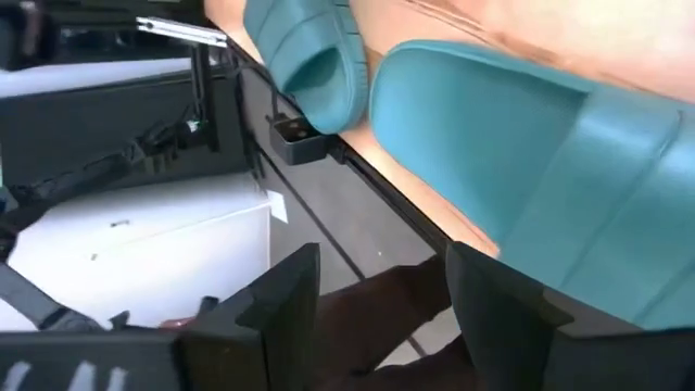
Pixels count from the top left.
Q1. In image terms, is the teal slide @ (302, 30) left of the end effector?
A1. yes

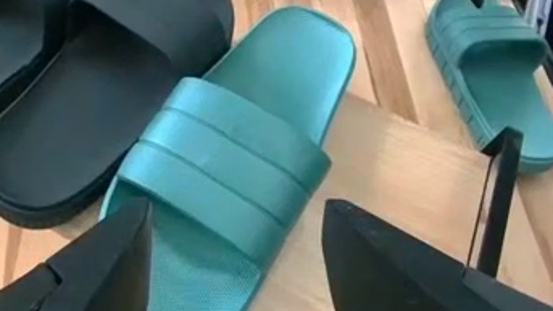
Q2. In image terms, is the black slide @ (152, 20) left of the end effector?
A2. yes

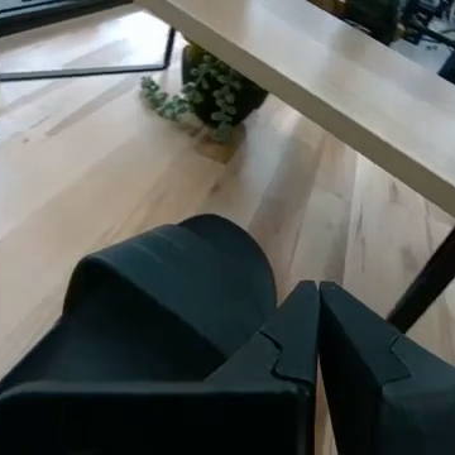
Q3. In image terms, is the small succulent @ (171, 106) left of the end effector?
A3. yes

